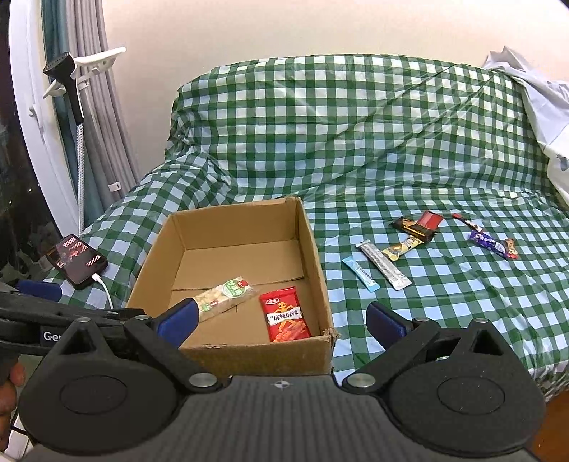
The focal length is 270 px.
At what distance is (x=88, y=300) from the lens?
1.066ft

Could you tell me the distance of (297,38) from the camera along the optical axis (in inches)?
29.83

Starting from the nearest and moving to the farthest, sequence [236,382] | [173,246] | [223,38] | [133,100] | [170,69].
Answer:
[236,382] → [173,246] → [223,38] → [170,69] → [133,100]

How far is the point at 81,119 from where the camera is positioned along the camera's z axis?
633 millimetres

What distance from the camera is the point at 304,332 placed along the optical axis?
0.384 metres

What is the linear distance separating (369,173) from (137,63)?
1.016 metres

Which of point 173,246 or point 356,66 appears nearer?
point 173,246

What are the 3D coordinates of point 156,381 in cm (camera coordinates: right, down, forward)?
(-3.0, 3.5, 5.1)

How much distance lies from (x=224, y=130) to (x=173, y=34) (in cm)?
50.7

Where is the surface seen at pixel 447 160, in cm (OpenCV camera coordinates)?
(51.9, -22.8, 72.5)

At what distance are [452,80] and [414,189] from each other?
0.406m

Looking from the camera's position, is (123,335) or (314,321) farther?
(314,321)

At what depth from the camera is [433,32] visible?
26.31 inches

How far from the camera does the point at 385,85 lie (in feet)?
2.265

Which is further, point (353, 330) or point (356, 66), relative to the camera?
point (356, 66)

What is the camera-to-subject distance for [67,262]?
0.355 metres

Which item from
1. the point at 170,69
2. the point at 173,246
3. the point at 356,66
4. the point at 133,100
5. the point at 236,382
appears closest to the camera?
the point at 236,382

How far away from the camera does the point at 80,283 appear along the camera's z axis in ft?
1.059

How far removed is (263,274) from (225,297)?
0.104 metres

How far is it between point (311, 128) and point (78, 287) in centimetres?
71.4

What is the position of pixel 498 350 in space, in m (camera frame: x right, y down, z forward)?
(0.070, 0.038, 0.060)

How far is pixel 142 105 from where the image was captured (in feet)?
3.074

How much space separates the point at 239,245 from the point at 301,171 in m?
0.328
